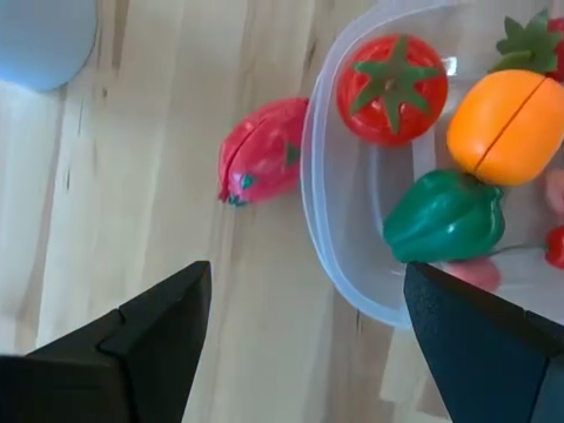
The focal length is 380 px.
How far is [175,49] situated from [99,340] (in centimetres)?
24.7

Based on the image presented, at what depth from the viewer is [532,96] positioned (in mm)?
163

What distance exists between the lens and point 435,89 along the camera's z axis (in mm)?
179

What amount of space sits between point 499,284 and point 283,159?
0.143m

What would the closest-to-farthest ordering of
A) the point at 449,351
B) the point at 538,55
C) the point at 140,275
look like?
the point at 449,351 → the point at 538,55 → the point at 140,275

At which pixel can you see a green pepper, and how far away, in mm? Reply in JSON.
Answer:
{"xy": [443, 217], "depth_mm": 181}

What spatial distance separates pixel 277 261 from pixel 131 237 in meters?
0.114

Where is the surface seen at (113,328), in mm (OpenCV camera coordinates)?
(-29, 20, 66)

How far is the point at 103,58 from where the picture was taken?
0.916 ft

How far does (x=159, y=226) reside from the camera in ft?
0.904

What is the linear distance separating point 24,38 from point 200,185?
140 mm

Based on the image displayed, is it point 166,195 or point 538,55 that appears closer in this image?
point 538,55

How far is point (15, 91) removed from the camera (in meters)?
0.300

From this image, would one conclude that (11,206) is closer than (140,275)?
No

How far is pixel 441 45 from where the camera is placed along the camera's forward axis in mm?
222

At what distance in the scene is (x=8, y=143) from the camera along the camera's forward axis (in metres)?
0.305

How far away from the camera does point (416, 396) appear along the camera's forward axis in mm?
236

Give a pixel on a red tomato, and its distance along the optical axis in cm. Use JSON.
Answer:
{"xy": [393, 87], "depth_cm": 18.1}

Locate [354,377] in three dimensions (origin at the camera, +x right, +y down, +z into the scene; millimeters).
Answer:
(47, 108, 246)
